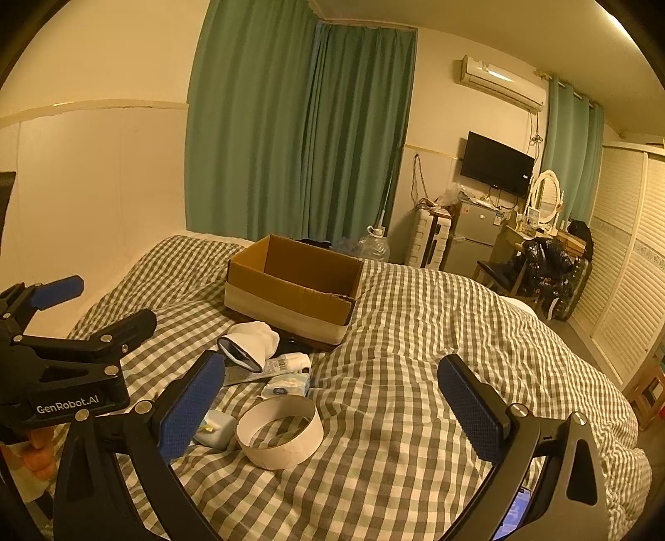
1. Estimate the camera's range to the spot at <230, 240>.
Roughly 95.4 cm.
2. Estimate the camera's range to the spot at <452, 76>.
Roughly 157.6 cm.
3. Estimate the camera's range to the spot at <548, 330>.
Roughly 51.8 cm.
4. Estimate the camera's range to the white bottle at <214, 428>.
Roughly 21.0 cm.
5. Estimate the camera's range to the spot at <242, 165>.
Roughly 135.6 cm.
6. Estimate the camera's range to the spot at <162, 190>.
Roughly 76.7 cm.
